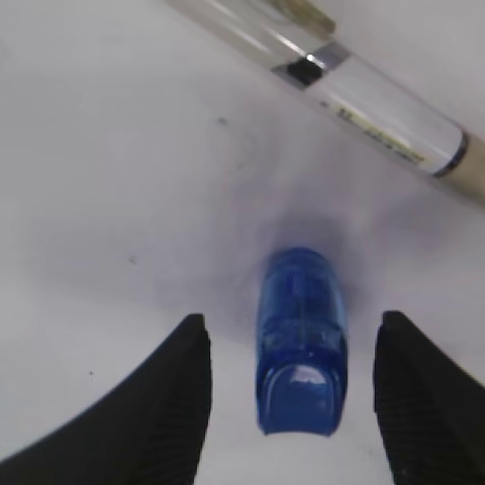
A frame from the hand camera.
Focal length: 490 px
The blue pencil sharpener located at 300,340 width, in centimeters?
1.9 centimeters
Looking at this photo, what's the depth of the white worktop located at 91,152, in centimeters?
11.5 centimeters
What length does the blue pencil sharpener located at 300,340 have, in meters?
0.043 meters
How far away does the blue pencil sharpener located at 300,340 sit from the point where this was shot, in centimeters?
9.9 centimeters
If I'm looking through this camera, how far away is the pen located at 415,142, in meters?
0.104 meters
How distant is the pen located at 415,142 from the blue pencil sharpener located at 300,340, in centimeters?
4.7 centimeters
